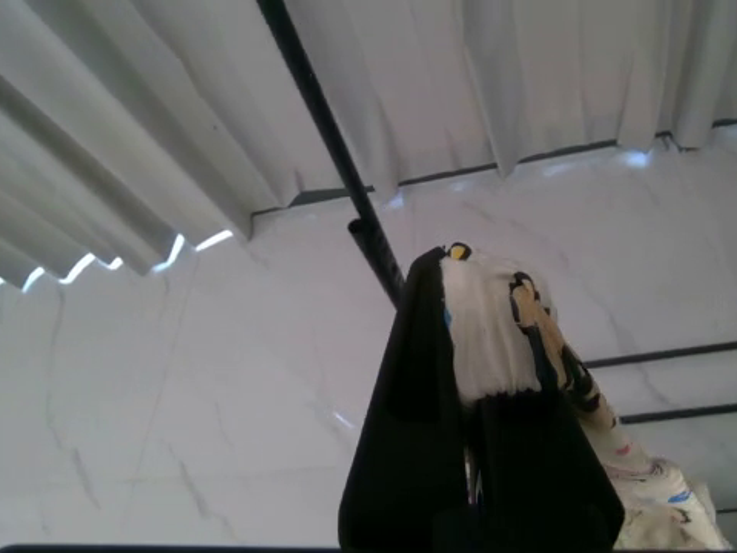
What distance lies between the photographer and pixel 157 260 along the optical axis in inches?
72.49

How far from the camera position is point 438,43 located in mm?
1296

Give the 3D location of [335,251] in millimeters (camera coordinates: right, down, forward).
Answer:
(-101, -82, 1634)

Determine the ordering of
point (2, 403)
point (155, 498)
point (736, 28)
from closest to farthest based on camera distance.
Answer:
point (736, 28) → point (155, 498) → point (2, 403)

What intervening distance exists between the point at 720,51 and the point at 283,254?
134.9 cm

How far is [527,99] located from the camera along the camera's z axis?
4.665 feet

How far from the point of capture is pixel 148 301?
177.6 centimetres

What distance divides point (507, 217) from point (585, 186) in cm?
25.1

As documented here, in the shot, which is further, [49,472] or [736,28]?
[49,472]

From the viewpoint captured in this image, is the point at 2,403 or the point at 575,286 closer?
the point at 575,286

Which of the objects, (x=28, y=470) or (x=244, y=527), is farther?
(x=28, y=470)

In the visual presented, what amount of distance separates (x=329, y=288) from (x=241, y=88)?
2.060ft

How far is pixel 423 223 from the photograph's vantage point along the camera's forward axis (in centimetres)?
157.9

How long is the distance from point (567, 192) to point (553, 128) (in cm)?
20.6

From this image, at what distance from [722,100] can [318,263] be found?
1281mm

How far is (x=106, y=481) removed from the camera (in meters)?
1.444

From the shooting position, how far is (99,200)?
1628 millimetres

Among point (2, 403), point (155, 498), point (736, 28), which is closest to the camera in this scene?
point (736, 28)

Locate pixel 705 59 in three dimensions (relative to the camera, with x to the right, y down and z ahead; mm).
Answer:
(838, -542, 1169)

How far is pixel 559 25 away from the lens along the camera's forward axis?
1.243 m

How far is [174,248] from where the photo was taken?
73.70 inches

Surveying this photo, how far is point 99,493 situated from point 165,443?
0.709ft

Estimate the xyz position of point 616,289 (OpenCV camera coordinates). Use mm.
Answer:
(650, 34, 1254)
